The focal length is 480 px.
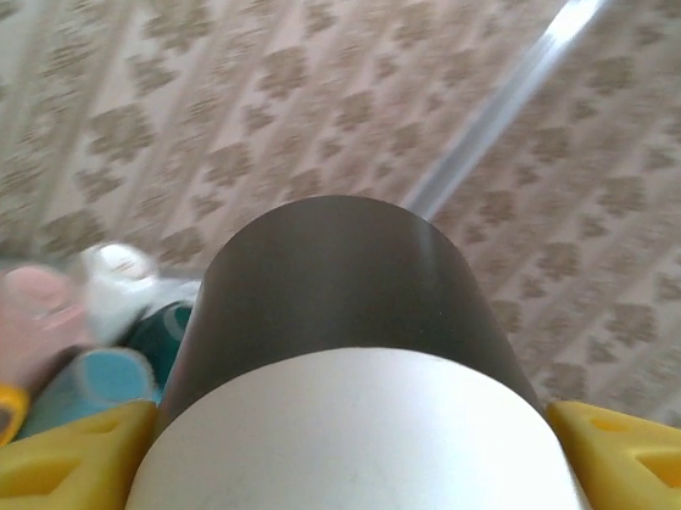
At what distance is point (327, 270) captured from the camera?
90 millimetres

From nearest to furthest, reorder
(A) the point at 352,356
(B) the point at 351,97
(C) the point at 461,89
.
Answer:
(A) the point at 352,356, (B) the point at 351,97, (C) the point at 461,89

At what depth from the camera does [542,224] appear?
2.579 feet

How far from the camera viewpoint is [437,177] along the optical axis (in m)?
0.887

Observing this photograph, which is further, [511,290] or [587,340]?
[511,290]

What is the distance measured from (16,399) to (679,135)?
841 millimetres

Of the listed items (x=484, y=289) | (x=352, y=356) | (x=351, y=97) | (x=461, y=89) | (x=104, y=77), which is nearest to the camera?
(x=352, y=356)

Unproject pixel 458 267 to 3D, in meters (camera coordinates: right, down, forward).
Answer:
(0.026, 0.003, 0.105)

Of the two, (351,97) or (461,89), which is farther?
(461,89)

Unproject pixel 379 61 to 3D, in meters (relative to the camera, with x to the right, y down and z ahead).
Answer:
(0.052, -0.258, 0.629)

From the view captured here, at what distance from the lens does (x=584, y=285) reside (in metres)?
0.737

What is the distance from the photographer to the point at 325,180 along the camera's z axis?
73.5cm

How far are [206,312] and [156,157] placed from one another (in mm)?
490

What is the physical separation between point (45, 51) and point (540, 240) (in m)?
0.716

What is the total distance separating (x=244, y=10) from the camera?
479 millimetres

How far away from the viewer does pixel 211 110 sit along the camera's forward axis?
1.761 ft

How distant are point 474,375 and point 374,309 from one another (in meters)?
0.019

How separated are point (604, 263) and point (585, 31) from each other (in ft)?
1.268

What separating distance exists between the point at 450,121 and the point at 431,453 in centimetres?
81.9

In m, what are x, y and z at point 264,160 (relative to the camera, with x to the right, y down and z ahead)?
(-0.100, -0.127, 0.634)

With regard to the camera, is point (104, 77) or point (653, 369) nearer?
point (104, 77)

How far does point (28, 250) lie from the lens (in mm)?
524

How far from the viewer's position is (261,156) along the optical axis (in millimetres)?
627
